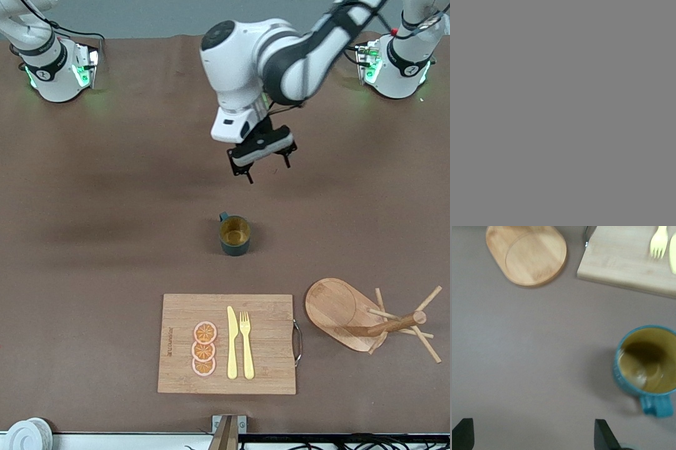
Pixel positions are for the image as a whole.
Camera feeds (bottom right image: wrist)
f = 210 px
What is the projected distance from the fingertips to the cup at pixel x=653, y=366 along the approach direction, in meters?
About 0.156m along the axis.
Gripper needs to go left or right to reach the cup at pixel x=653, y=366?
My answer: right.
